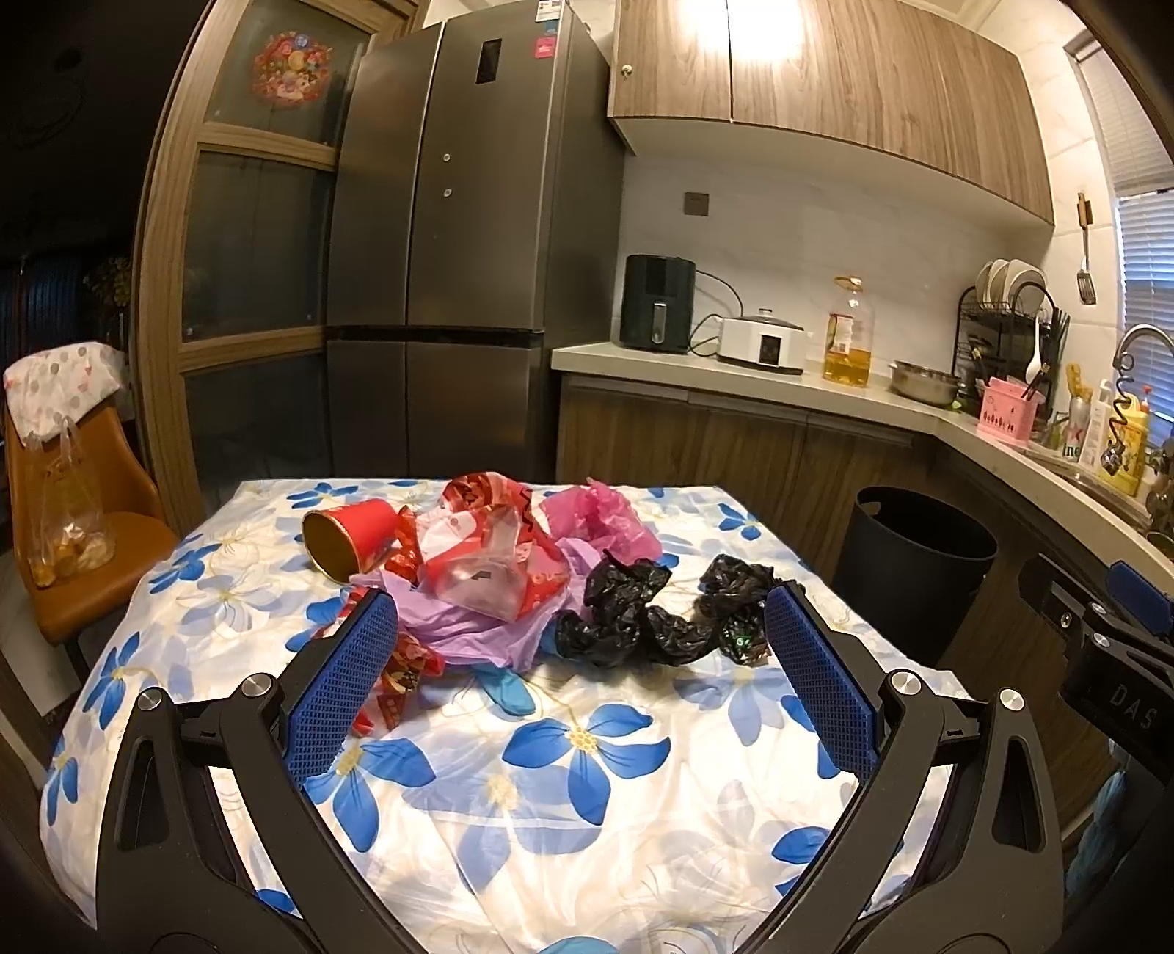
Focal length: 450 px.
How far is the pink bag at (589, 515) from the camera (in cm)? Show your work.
Physical span ~ 11.4 cm
Edges: (542, 501), (654, 535)
Apparent span = sqrt((654 - 542)**2 + (535 - 501)**2) = 117 px
Depth = focal length * physical span / apparent span = 450 * 11.4 / 117 = 43.8 cm
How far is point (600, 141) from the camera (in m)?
1.068
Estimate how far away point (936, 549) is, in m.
0.510
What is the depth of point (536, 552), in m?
0.351
